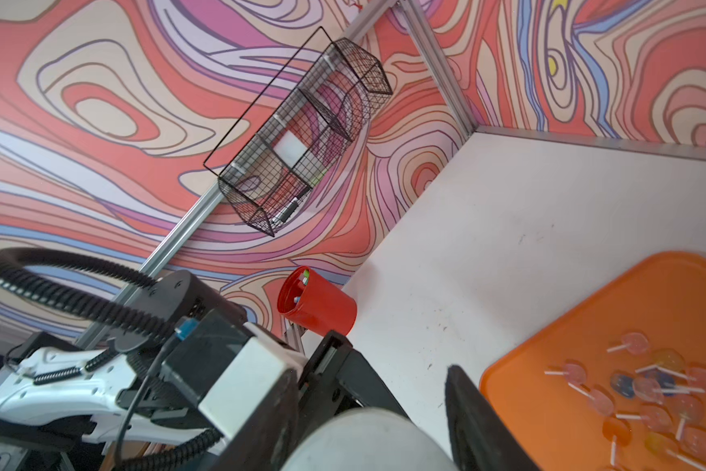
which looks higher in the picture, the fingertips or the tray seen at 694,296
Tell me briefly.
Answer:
In the picture, the tray seen at 694,296 appears higher than the fingertips.
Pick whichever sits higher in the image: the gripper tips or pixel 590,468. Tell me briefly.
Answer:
In the image, the gripper tips appear higher than pixel 590,468.
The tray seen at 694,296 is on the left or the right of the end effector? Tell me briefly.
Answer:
I'm going with right.
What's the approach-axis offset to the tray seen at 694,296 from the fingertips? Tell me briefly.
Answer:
7.2 in in the pointing direction.
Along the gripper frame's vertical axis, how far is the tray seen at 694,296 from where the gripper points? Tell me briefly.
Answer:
The gripper should go 4.5 in down.
